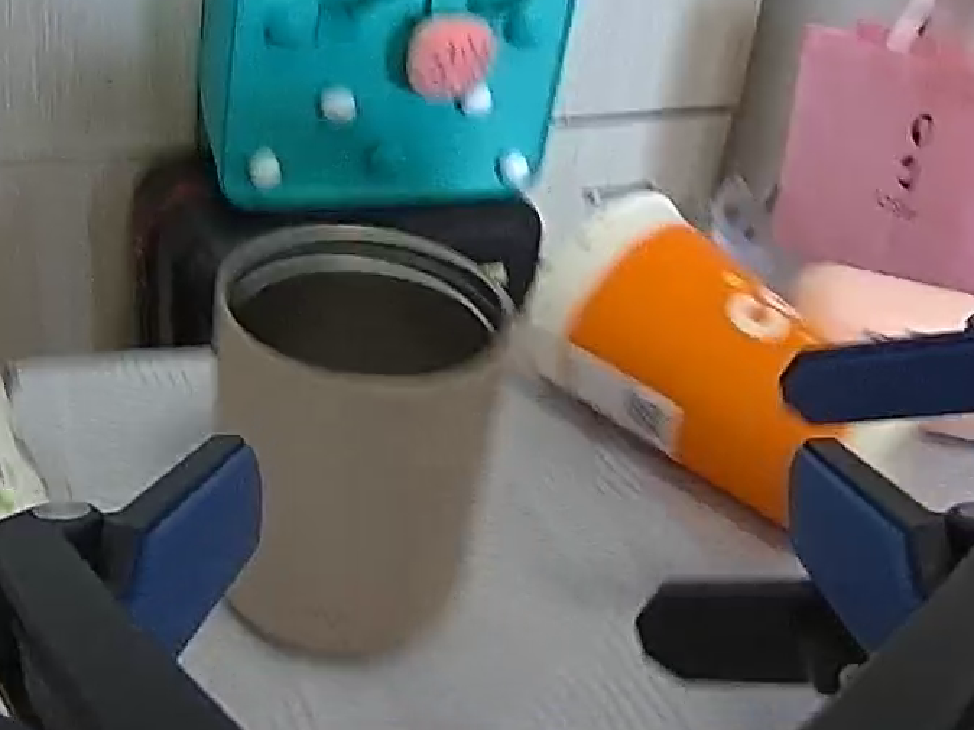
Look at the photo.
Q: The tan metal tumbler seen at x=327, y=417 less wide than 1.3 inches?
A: No
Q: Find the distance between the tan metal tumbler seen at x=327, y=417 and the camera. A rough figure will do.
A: About 10 inches
